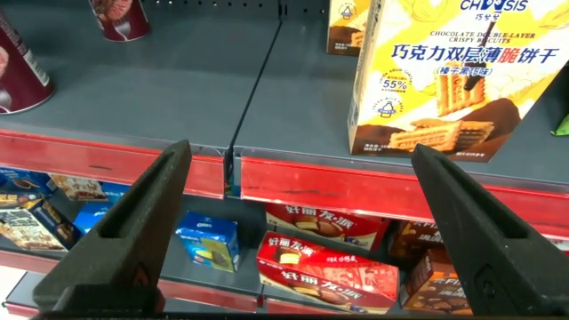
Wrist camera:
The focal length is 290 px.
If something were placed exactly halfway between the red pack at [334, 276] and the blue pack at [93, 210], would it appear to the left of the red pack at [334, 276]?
yes
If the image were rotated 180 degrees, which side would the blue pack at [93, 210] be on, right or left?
right
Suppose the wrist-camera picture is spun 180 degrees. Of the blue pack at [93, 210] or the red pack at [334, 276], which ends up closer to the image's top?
the red pack
